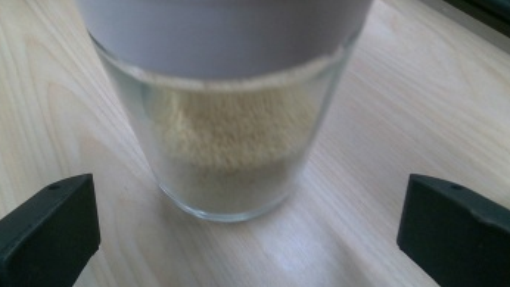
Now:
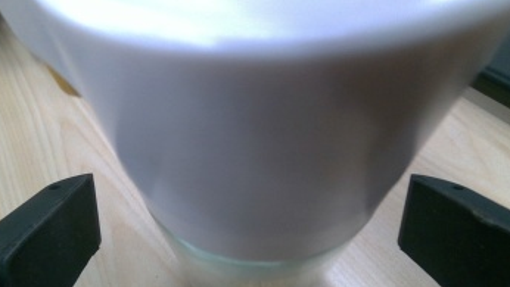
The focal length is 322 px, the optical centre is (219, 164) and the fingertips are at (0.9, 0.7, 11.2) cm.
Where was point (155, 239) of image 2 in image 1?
[125, 152]
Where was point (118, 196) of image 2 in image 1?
[88, 113]
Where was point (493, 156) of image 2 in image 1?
[479, 77]
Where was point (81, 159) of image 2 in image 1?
[48, 77]
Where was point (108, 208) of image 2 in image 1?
[76, 124]
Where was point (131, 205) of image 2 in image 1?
[101, 121]
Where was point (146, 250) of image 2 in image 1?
[116, 164]
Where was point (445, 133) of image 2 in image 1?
[432, 54]
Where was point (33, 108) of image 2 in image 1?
out of view
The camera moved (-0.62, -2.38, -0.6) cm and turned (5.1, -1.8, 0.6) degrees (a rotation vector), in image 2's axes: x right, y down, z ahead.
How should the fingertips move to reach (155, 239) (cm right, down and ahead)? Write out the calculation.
Same point in image 1: (125, 152)
Lens distortion: small
Without the rotation = (125, 152) rotated by (-5.1, 1.8, -0.6) degrees = (136, 182)
Shift in y = 182 - 239 = -57 px
Pixels from centre = 182 - 164 = 18 px
Depth = (focal length * move down - pixels from centre * move ahead) / shift = (322 * (-2.38) - 18 * (-0.6)) / (-57) = (-766.36 - (-10.8)) / (-57) = -755.56 / (-57) = 13.3 cm
Right of the camera = (x - centre x) * depth / focal length = (155 - 219) * 13.3 / 322 = -2.6 cm
Down from the camera = (y - centre y) * depth / focal length = (239 - 164) * 13.3 / 322 = 3.1 cm
From the fingertips = (right, down, depth) - fingertips = (-2.6, 3.1, 13.3) - (0.9, 0.7, 11.2) = (-3.5, 2.4, 2.1) cm
Between the fingers? no
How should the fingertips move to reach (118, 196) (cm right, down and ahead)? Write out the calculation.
Same point in image 1: (88, 113)
Lens distortion: small
Without the rotation = (88, 113) rotated by (-5.1, 1.8, -0.6) degrees = (100, 144)
Shift in y = 144 - 196 = -52 px
Pixels from centre = 144 - 164 = -20 px
Depth = (focal length * move down - pixels from centre * move ahead) / shift = (322 * (-2.38) - (-20) * (-0.6)) / (-52) = (-766.36 - 12) / (-52) = -778.36 / (-52) = 15.0 cm
Right of the camera = (x - centre x) * depth / focal length = (118 - 219) * 15.0 / 322 = -4.7 cm
Down from the camera = (y - centre y) * depth / focal length = (196 - 164) * 15.0 / 322 = 1.5 cm
From the fingertips = (right, down, depth) - fingertips = (-4.7, 1.5, 15.0) - (0.9, 0.7, 11.2) = (-5.6, 0.8, 3.8) cm
Between the fingers? no
